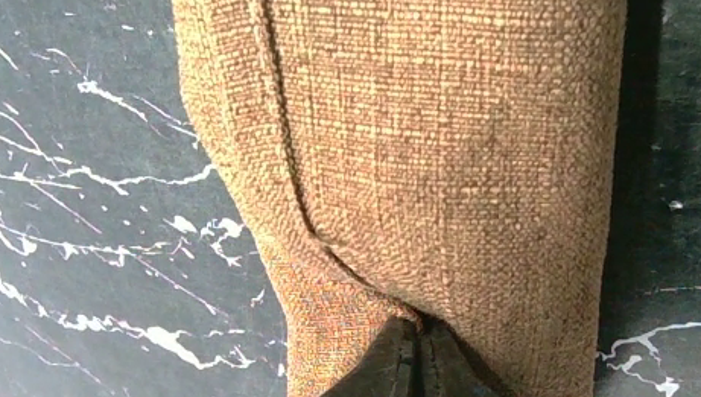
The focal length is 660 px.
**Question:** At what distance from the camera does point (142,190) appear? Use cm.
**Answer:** around 20.7cm

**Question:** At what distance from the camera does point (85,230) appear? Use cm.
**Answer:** around 24.4cm

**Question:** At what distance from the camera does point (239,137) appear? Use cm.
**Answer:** around 11.5cm

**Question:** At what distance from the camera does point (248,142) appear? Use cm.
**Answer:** around 11.4cm

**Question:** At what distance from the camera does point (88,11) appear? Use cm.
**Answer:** around 17.8cm

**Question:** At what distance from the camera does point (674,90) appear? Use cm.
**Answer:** around 9.6cm

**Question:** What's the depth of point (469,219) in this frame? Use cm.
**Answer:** around 10.3cm

